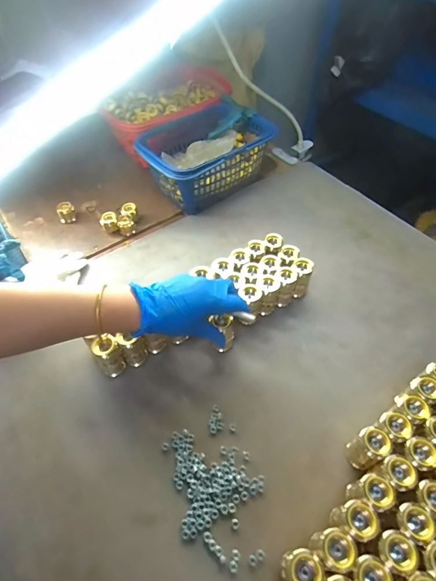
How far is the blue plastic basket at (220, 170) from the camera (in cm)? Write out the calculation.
Endpoints: (157, 186), (270, 122)
True size ≈ 27.0 cm
Size in pixels = √((270 − 157)² + (186 − 122)²) = 130 px
Focal length ≈ 340 px
Depth = focal length × true size ÷ size in pixels = 340 × 27.0 ÷ 130 = 70.6 cm
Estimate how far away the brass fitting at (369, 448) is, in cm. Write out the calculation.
Endpoints: (348, 460), (387, 434)
True size ≈ 5.3 cm
Size in pixels = √((387 − 348)² + (460 − 434)²) = 47 px
Depth = focal length × true size ÷ size in pixels = 340 × 5.3 ÷ 47 = 38.3 cm
